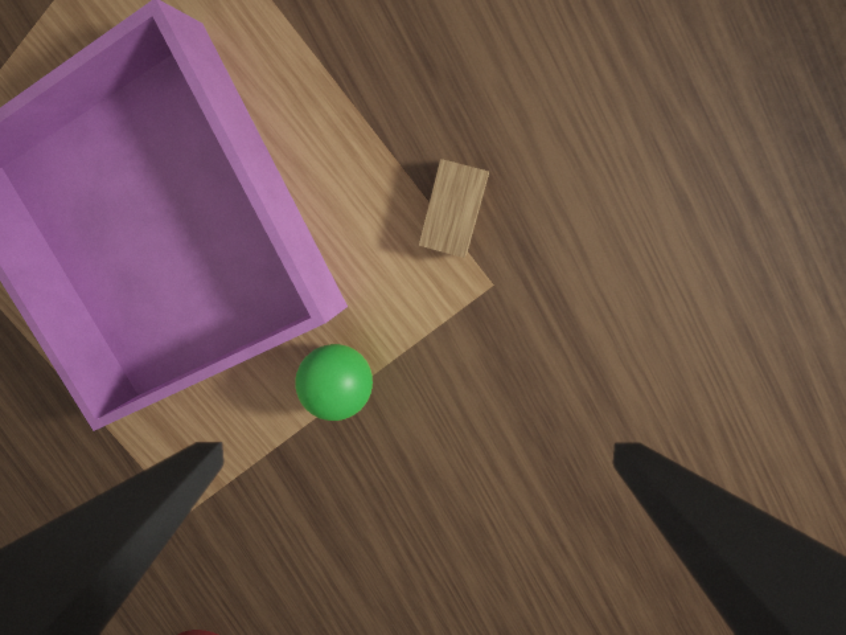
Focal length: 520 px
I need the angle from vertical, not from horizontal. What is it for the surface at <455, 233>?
90°
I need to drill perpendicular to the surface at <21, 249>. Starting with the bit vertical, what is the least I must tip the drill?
90°
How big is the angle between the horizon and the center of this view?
74°
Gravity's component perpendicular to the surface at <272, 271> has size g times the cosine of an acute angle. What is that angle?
0°
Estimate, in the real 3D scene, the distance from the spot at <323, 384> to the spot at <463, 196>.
149 mm
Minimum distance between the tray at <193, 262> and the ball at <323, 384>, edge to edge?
15 mm
